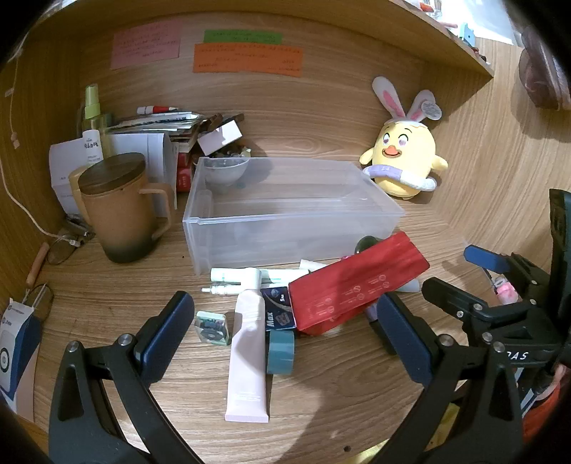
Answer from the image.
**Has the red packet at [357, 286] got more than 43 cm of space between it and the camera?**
Nope

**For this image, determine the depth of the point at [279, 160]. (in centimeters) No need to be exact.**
Maybe 33 cm.

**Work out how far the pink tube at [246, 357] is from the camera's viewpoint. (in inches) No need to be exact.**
6 in.

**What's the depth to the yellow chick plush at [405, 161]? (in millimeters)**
Estimated at 374 mm.

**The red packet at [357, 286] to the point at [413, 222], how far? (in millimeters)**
Approximately 285 mm.

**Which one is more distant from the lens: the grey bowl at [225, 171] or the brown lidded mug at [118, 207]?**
The grey bowl, I'd say.

